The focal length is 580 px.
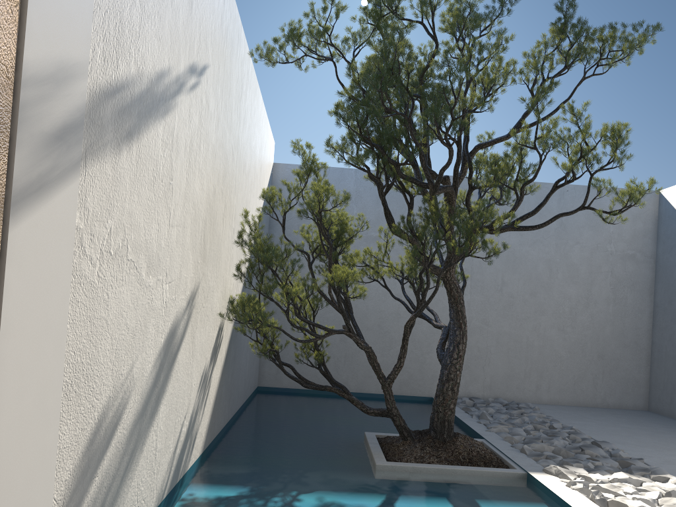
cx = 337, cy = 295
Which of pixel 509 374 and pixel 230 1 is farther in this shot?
pixel 509 374

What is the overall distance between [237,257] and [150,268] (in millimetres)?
2359

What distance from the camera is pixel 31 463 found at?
1481mm

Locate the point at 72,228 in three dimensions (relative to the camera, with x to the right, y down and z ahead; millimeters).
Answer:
(-738, -186, 1622)

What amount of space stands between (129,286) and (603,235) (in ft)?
21.7

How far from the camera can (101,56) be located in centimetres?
175

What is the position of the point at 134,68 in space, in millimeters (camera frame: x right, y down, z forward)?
(-713, -797, 2044)

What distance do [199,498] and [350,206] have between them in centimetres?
476

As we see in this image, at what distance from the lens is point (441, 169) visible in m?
3.35

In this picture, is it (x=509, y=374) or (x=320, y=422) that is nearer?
(x=320, y=422)

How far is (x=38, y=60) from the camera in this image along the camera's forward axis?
54.2 inches

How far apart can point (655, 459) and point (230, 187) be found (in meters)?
3.83

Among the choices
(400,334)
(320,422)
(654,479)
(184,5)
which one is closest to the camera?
(184,5)

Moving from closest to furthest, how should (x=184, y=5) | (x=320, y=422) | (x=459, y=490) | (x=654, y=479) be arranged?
(x=184, y=5) → (x=459, y=490) → (x=654, y=479) → (x=320, y=422)

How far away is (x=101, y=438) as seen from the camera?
1.96m

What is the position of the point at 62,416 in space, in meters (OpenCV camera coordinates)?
(-0.78, 0.34, 1.65)

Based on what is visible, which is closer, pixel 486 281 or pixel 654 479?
pixel 654 479

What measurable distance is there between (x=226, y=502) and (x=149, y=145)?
5.99ft

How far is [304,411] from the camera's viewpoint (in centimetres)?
586

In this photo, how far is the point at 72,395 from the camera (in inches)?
67.3

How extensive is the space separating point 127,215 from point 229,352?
8.85 feet

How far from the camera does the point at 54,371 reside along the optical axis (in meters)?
1.58

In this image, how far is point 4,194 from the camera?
130 cm
